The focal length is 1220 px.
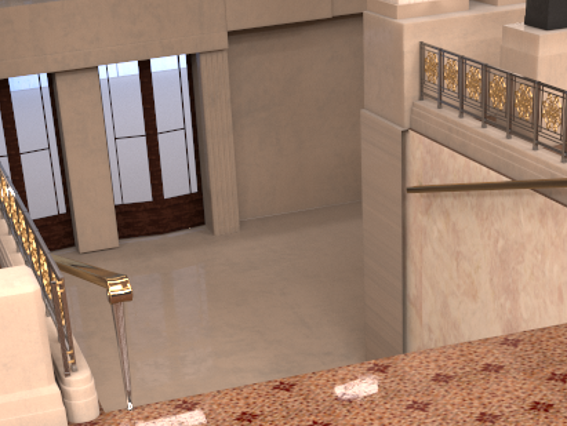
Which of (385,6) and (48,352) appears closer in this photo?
(48,352)

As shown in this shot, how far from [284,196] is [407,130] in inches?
310

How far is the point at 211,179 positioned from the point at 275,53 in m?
2.15

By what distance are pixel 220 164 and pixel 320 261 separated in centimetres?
235

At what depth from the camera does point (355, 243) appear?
18402 mm

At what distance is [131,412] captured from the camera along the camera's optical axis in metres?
6.55

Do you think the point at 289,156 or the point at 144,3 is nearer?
the point at 144,3

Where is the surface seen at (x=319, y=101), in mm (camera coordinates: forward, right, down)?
(19765, 543, -1687)

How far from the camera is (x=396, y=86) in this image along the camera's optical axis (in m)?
12.3

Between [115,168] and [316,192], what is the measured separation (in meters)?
3.36

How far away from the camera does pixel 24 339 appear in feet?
20.4

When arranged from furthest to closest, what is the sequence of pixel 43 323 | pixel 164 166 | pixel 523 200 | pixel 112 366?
pixel 164 166, pixel 112 366, pixel 523 200, pixel 43 323

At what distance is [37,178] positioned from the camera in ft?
60.6

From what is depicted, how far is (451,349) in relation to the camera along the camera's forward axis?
7120 millimetres

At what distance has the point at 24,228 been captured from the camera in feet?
25.3

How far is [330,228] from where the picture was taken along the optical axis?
19.2 metres

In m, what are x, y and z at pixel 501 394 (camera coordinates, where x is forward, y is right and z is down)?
(6.51, 1.17, 0.96)

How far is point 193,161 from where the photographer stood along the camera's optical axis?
19263 mm

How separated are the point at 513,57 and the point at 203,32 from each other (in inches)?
300

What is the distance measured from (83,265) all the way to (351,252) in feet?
35.0

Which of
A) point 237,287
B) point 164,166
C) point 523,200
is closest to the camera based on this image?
point 523,200

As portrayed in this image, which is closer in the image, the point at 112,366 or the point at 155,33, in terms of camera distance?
the point at 112,366

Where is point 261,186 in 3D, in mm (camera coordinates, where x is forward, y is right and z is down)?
(19821, -357, -395)
